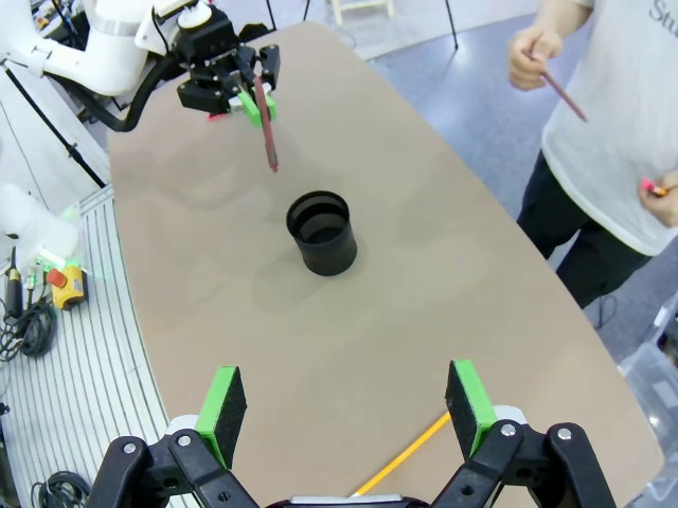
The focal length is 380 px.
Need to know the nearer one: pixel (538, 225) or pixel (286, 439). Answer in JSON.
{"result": "pixel (286, 439)"}

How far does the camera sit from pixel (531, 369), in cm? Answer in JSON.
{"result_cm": 46.2}

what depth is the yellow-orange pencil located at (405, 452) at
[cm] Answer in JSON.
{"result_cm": 43.7}

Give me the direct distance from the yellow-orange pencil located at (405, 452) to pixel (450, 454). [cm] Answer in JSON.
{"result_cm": 5.9}

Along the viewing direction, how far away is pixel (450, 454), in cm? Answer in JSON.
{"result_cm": 43.3}

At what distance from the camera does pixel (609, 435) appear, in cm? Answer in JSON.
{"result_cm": 40.1}

